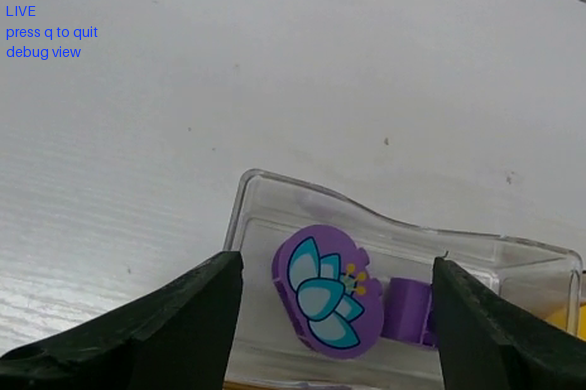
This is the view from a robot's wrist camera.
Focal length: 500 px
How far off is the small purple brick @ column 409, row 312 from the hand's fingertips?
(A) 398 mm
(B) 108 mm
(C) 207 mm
B

